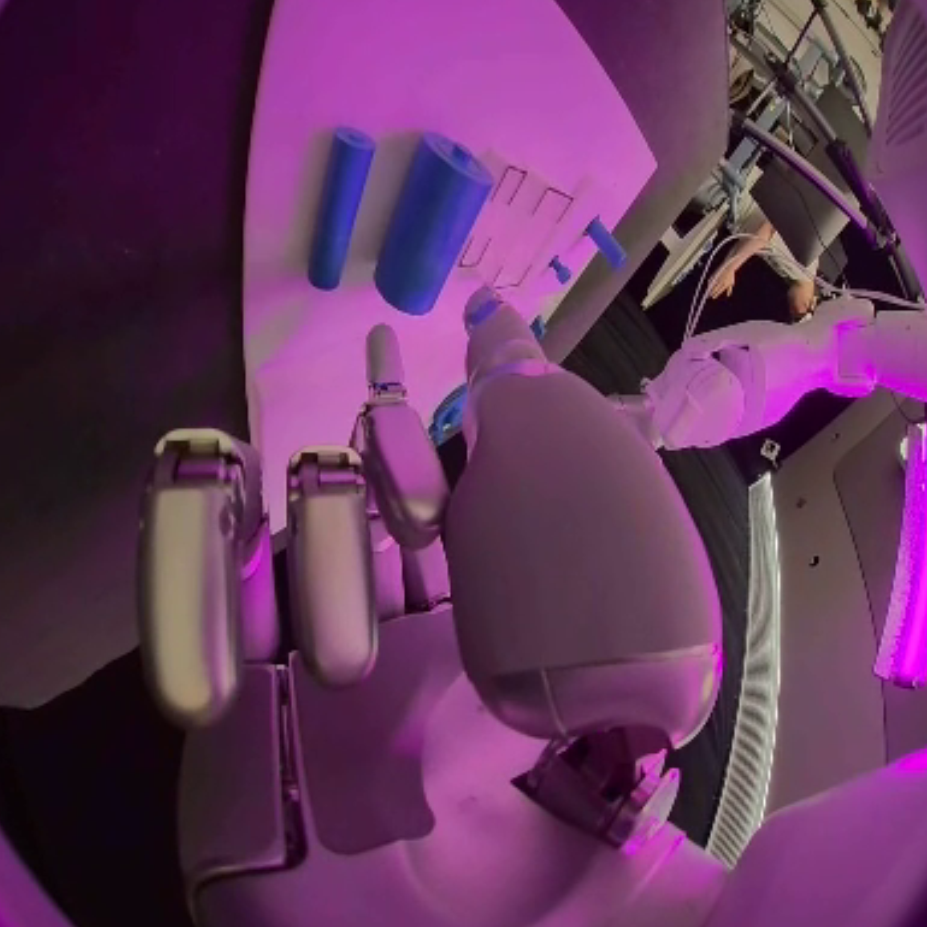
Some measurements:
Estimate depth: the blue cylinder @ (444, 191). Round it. Approximately 11 cm
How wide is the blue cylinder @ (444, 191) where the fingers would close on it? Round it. Approximately 3 cm
